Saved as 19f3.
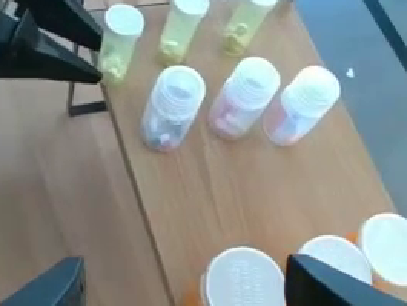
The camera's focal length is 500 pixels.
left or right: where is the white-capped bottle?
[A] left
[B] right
B
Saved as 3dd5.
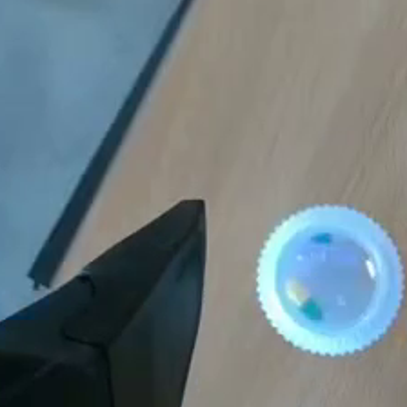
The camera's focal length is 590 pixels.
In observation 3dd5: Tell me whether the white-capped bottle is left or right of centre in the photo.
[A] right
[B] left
A
